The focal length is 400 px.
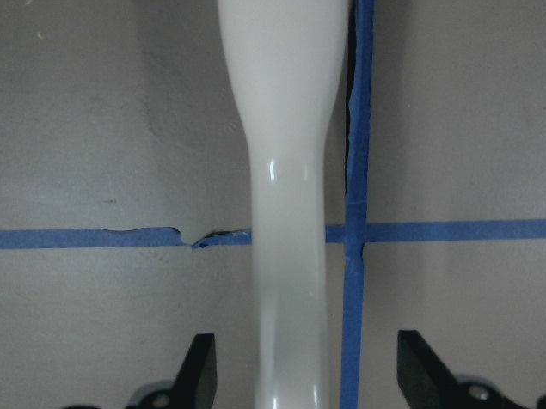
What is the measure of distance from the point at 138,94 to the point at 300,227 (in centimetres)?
9.8

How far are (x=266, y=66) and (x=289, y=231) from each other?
0.050 metres

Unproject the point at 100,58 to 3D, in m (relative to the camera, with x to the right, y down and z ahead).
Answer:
(-0.073, -0.061, 0.168)

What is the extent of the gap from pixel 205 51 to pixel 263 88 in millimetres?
62

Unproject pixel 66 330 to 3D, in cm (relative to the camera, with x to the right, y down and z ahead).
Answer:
(-11.0, 6.7, 21.3)

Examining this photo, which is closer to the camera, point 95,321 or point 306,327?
point 306,327

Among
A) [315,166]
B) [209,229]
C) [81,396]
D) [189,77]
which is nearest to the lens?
[315,166]

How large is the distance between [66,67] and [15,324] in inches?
5.48

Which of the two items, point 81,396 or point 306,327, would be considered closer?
point 306,327

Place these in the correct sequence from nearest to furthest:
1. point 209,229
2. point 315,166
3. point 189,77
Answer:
point 315,166, point 189,77, point 209,229

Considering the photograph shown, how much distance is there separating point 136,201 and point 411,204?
0.422 ft

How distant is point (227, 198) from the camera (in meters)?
0.187

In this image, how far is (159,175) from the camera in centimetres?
18.4

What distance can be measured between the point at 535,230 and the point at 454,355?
0.253 ft

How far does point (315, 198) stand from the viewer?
125 mm

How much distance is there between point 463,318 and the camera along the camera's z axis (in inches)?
8.03

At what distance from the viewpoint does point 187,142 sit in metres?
0.179

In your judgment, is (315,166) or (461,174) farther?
(461,174)

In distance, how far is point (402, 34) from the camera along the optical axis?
0.162 m

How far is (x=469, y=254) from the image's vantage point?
19.3 centimetres

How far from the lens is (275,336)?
0.125 meters

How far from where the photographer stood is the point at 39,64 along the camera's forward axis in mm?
170

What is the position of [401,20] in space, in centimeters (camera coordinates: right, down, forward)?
(5.1, -7.4, 16.0)
